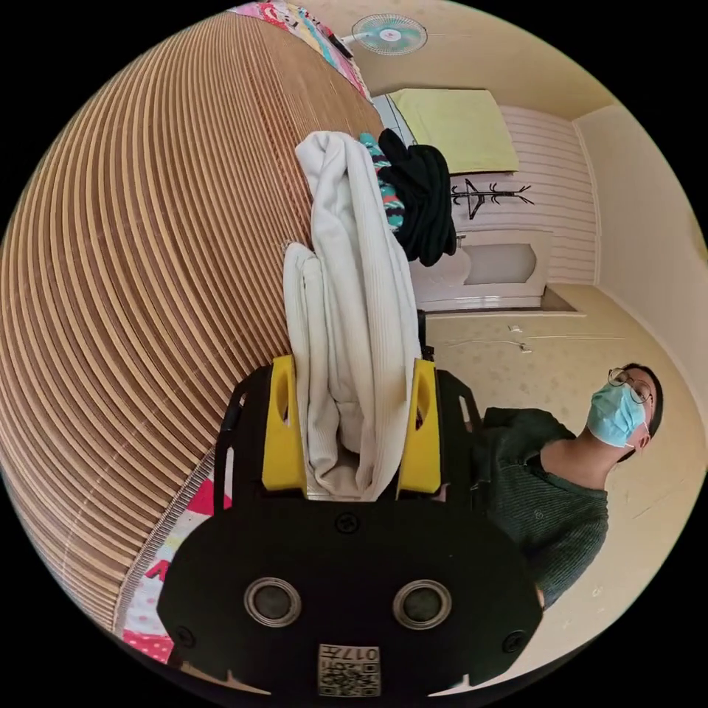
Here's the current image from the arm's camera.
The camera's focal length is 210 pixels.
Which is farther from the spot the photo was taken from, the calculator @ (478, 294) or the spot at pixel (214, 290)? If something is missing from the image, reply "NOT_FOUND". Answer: NOT_FOUND
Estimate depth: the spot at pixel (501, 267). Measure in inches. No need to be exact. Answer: about 74 inches
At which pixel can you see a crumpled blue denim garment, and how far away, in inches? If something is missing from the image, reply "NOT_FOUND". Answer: NOT_FOUND
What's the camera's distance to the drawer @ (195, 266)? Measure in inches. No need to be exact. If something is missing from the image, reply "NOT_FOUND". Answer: NOT_FOUND
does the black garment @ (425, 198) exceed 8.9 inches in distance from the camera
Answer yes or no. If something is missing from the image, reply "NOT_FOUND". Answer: yes
